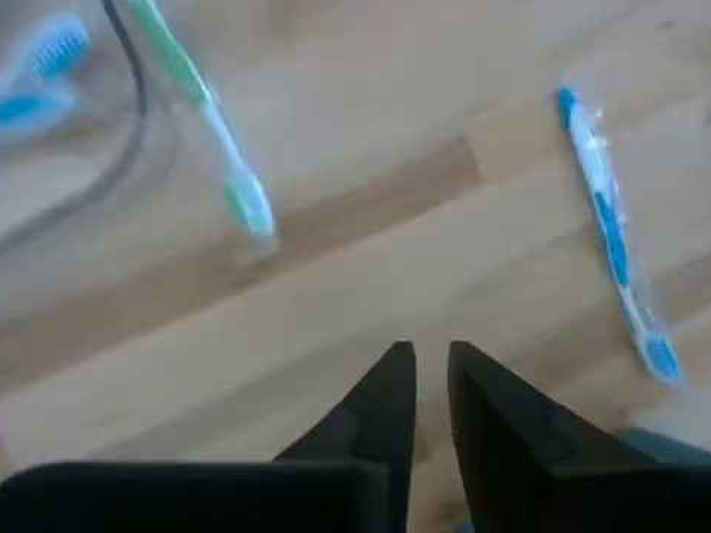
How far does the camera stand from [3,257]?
0.231m

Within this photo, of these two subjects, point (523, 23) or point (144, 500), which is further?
point (523, 23)

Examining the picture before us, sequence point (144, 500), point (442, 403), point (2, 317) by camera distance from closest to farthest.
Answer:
1. point (144, 500)
2. point (2, 317)
3. point (442, 403)

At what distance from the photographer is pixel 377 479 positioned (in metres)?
0.037

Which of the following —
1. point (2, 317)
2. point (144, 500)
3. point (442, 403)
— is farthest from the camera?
point (442, 403)

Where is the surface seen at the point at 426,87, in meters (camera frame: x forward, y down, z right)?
(0.250, -0.093, 0.037)

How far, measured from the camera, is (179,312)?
246 millimetres

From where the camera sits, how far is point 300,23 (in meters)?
0.238

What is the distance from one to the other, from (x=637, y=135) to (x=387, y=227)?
0.159m

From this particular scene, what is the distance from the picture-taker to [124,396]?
0.809 feet

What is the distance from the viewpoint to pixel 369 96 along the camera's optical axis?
246mm

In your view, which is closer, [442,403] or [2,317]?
[2,317]

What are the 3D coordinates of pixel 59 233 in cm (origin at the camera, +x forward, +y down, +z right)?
(23.3, -1.5, -13.6)

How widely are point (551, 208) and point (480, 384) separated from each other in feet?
0.708

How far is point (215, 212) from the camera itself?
0.242 meters

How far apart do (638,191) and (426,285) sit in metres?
0.142

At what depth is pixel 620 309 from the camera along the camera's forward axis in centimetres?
28.2

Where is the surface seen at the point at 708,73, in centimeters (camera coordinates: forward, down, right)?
(27.3, -11.6, 21.3)

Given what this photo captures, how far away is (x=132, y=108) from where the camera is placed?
22.9cm

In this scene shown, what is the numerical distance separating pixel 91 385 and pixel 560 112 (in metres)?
0.283

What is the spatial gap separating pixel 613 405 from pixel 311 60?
267 mm

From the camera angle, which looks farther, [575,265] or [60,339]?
[575,265]

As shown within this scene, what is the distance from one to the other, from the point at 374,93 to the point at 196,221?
10.9 centimetres
